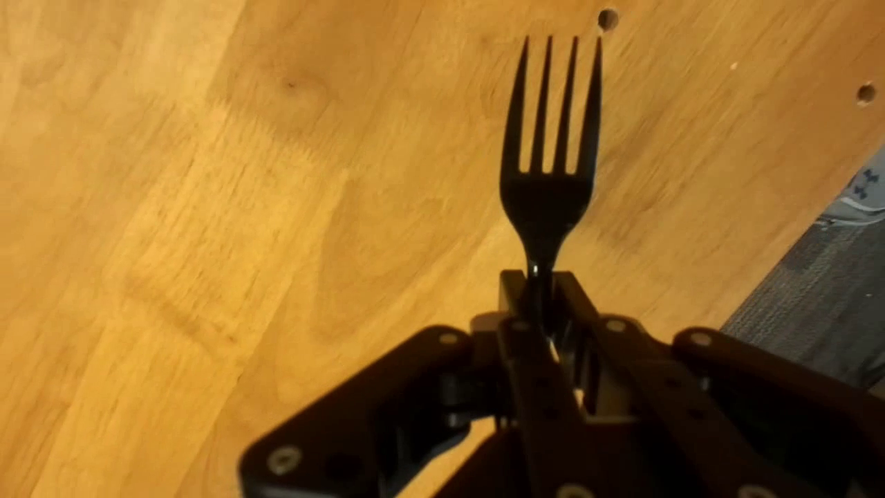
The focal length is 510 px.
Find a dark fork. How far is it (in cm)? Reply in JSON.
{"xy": [545, 198], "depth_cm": 15.7}
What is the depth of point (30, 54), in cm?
23.2
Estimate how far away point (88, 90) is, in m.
0.238
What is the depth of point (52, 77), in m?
0.236
